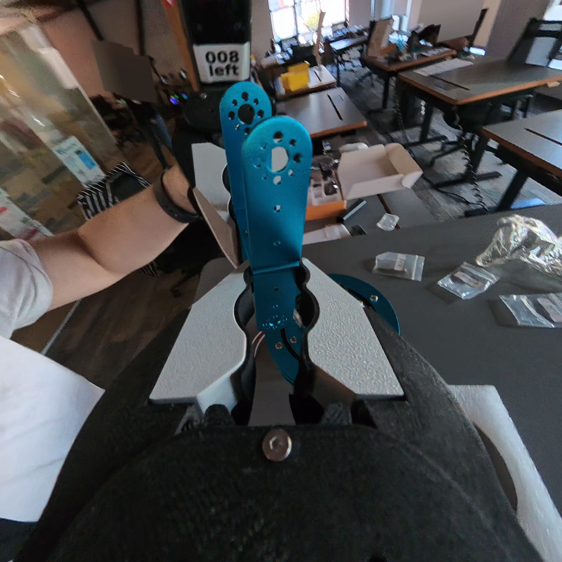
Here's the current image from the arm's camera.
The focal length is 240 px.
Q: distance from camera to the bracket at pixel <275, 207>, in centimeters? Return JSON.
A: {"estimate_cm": 9.7}
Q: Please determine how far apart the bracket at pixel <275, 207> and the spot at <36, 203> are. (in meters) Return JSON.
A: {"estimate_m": 3.011}
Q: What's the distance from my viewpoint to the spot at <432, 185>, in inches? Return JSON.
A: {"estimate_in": 93.9}
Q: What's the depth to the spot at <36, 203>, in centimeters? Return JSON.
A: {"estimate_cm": 208.8}
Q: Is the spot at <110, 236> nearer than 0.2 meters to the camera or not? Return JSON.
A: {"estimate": false}
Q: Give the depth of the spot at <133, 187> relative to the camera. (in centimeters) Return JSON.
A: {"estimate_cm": 161.0}
